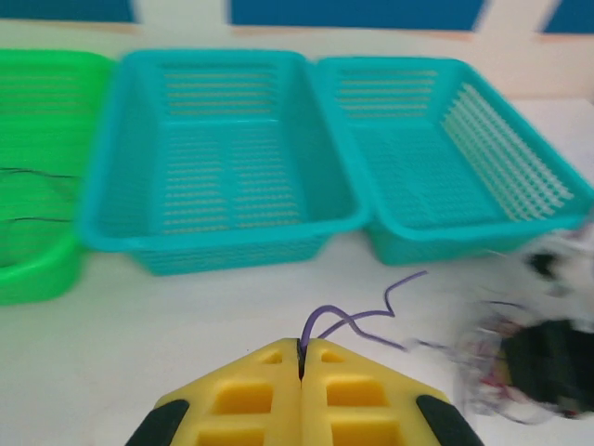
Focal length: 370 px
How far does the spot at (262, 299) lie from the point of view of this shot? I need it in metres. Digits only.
0.388
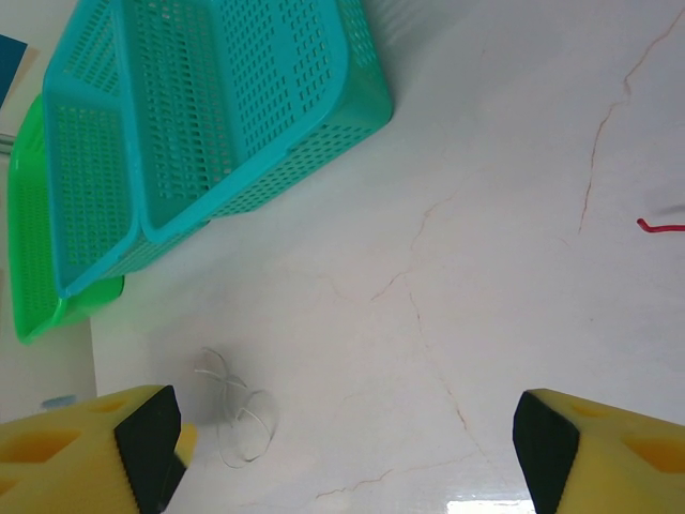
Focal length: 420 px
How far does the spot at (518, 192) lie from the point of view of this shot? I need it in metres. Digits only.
0.267
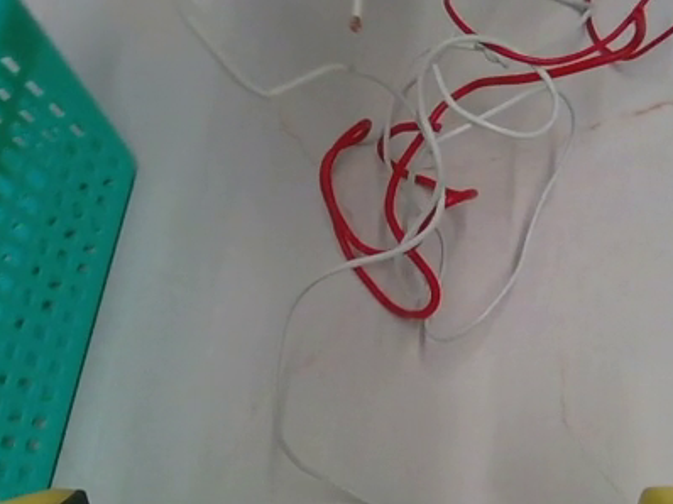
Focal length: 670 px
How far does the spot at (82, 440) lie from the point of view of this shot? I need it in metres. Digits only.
0.269
